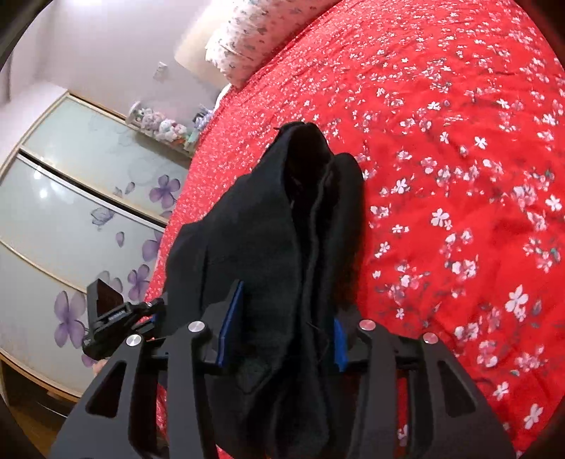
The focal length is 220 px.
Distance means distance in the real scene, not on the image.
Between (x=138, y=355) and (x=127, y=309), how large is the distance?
0.823ft

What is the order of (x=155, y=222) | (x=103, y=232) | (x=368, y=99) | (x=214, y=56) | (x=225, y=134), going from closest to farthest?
(x=368, y=99)
(x=225, y=134)
(x=214, y=56)
(x=103, y=232)
(x=155, y=222)

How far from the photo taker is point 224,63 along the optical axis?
771 mm

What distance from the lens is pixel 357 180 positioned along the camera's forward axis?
141 mm

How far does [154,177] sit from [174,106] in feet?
2.367

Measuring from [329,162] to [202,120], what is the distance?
1735 mm

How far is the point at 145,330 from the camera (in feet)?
0.912

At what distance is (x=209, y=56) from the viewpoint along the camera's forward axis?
2.660ft

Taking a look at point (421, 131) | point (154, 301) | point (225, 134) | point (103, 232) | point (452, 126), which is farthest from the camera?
point (103, 232)

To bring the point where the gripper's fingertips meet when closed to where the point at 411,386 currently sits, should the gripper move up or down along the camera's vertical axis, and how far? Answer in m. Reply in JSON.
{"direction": "down", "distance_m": 0.019}

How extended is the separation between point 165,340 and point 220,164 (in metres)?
0.513

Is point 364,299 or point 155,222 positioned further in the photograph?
point 155,222

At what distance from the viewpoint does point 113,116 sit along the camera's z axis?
5.094 ft

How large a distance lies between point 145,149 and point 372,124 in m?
2.288

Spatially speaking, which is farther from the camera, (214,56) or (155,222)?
(155,222)

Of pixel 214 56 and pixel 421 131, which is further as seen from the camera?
pixel 214 56

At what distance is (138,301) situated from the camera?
4.446 feet

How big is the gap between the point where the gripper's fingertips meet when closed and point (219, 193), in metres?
0.329

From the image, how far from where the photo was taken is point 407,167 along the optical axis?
0.121 meters

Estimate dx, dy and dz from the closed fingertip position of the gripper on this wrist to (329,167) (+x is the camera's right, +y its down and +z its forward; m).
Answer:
(0.033, -0.082, 0.021)

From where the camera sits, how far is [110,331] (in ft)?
0.700

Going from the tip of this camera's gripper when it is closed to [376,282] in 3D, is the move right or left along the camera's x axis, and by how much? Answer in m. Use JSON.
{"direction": "right", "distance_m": 0.050}

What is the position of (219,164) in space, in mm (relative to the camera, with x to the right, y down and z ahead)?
(-166, -174, 537)

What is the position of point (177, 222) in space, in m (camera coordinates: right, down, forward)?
(-0.343, -0.025, 0.655)

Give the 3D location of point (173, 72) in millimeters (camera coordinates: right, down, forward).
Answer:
(-947, -1377, 1351)

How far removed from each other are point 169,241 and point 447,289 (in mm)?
714

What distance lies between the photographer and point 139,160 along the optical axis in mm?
1701
